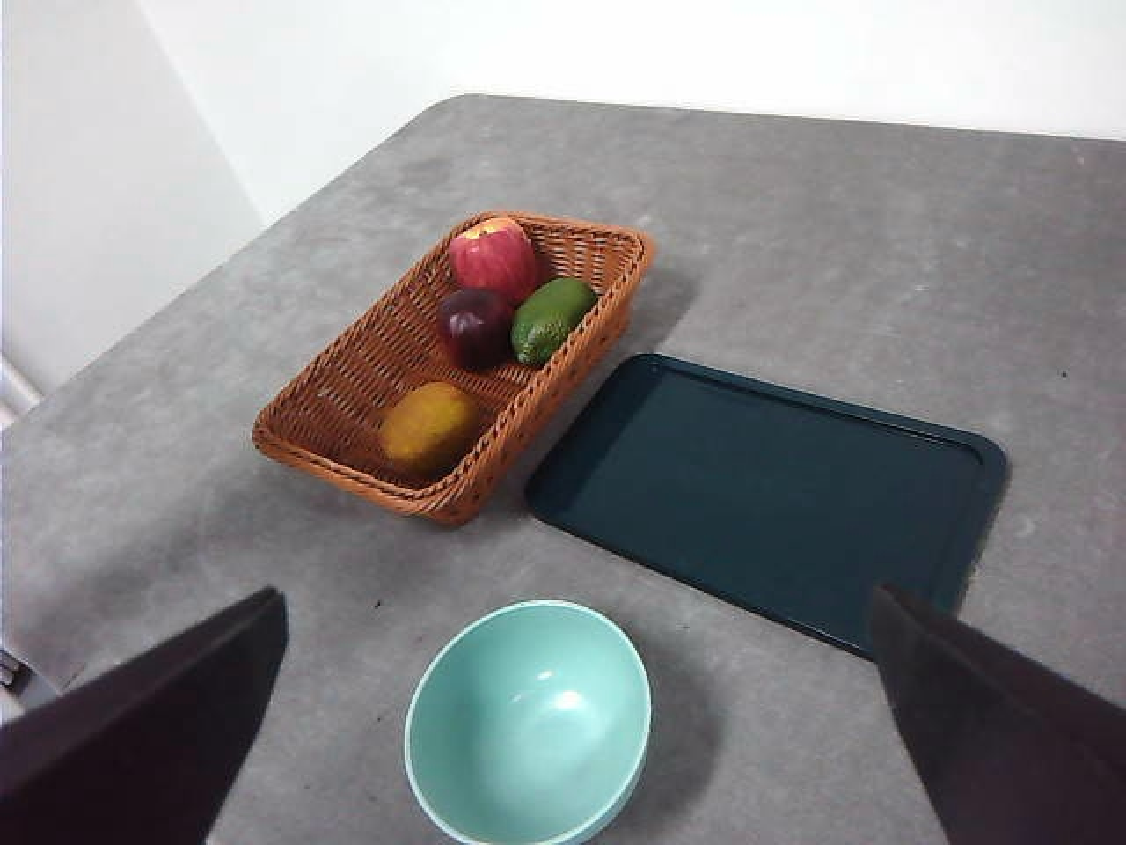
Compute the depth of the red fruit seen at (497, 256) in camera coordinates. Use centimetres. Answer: Maybe 62.4 centimetres.
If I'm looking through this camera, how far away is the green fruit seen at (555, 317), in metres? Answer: Roughly 0.580 metres.
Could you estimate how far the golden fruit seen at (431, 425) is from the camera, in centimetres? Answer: Close to 54.0 centimetres.
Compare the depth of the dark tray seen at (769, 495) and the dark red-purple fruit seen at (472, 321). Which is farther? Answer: The dark red-purple fruit is further away.
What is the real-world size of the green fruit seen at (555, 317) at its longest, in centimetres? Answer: It's 7.7 centimetres long.
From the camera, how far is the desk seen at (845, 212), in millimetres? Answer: Around 686 millimetres.
